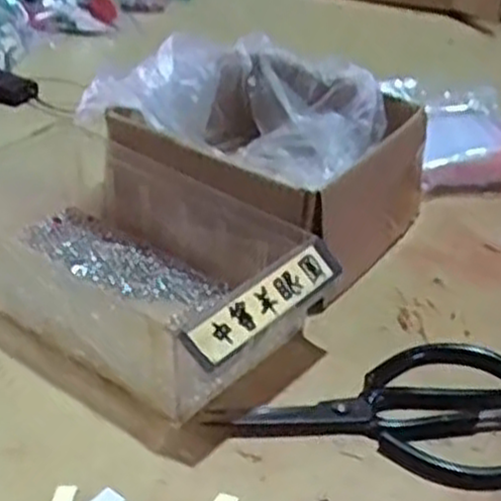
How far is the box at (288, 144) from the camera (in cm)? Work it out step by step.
Edges: (160, 45), (407, 231)
Physical size ≈ 22.4 cm
Apparent size = √((407 - 160)² + (231 - 45)²) = 309 px
Focal length ≈ 810 px
Depth = focal length × physical size / apparent size = 810 × 22.4 / 309 = 58.7 cm
